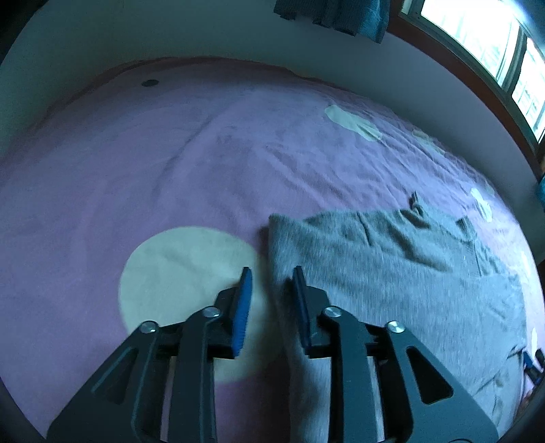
Point (390, 273) to point (145, 279), how far?
A: 37.4 centimeters
B: 54.7 centimeters
C: 17.4 centimeters
D: 25.5 centimeters
-> C
The pink bedspread located at (170, 163) to the grey knitted sweater located at (391, 269), how far?
A: 31.8 centimeters
B: 48.1 centimeters
C: 21.0 centimeters
D: 72.7 centimeters
-> C
Point (161, 291) to point (191, 145), how far?
A: 7.0 centimeters
B: 14.4 centimeters
-> B
Point (125, 292) to point (162, 178), how far?
A: 17.2 centimeters
B: 10.0 centimeters
C: 5.8 centimeters
-> B
How far is the pink bedspread located at (170, 163) from where the picture was taken?
A: 25.5 centimeters
B: 17.0 centimeters
C: 38.4 centimeters
-> B
